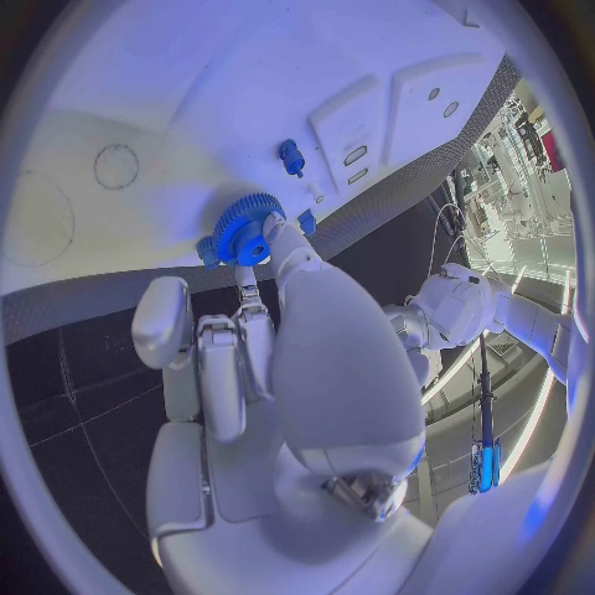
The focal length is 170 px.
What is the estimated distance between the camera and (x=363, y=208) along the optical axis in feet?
0.973

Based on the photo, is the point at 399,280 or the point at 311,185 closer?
the point at 311,185

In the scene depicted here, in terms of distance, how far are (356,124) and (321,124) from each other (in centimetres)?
3.1

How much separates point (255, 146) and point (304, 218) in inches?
4.77

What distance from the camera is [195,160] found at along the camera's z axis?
0.072 meters

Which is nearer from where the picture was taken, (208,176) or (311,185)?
(208,176)

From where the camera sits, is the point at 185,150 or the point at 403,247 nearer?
the point at 185,150

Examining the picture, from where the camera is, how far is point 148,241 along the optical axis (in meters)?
0.097

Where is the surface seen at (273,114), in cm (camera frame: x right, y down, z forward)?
(-1.1, -8.1, 7.1)

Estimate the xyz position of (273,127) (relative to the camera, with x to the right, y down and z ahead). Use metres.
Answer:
(-0.011, -0.080, 0.078)

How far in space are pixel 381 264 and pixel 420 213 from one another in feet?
0.819

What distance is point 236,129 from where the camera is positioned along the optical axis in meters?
0.069

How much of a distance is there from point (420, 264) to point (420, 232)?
0.112 meters

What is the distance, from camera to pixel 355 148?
0.113 meters

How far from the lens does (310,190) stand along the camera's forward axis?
155 mm

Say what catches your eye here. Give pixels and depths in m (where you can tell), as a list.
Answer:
- gear (248, 229)
- board (186, 101)
- blue peg (291, 158): 0.094 m

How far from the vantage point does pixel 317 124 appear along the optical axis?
0.271 ft

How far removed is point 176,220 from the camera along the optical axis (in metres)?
0.101
